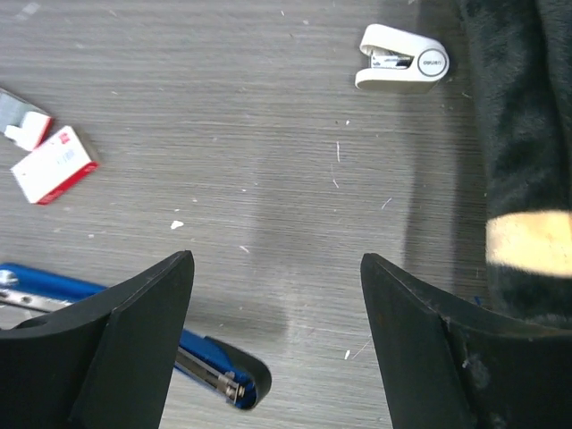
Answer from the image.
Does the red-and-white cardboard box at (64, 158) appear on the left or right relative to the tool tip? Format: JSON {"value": "left"}
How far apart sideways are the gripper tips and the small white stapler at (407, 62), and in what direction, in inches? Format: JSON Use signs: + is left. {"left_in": -3.8}
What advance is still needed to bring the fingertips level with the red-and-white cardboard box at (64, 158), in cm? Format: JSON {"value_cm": 15.1}
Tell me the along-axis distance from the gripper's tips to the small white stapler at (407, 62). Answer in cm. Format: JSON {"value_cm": 17.6}
